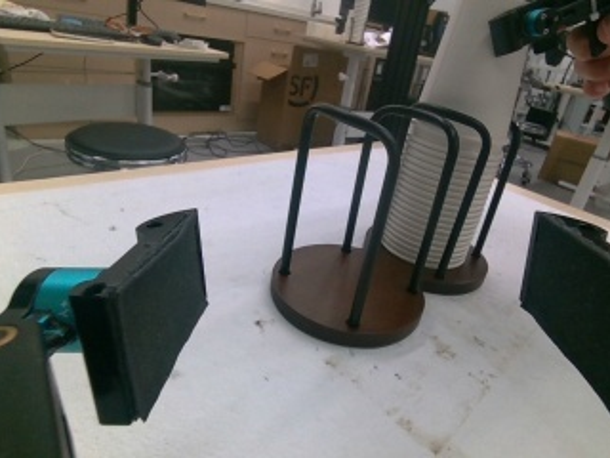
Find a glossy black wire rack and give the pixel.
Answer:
(370, 218)

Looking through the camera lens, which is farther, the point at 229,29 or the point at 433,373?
the point at 229,29

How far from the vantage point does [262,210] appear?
1.336 feet

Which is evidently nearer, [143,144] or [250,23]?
[143,144]

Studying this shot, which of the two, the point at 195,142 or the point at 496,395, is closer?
the point at 496,395

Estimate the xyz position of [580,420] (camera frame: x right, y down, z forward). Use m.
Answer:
(0.153, 0.107, 0.221)

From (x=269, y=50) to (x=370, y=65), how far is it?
73.9 centimetres

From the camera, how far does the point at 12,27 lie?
4.440ft

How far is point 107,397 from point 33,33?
1685 millimetres

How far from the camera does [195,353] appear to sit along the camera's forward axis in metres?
0.227

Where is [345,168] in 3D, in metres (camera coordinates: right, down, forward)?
(0.058, -0.084, 0.578)

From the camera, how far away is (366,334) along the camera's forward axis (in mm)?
246

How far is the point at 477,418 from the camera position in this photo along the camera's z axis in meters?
0.213

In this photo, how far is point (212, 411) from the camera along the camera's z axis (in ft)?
0.644

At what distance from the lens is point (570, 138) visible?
10.425 feet

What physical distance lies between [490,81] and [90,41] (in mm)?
1526

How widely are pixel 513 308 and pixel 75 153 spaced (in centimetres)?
112.1

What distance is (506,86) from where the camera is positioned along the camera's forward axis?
0.274m
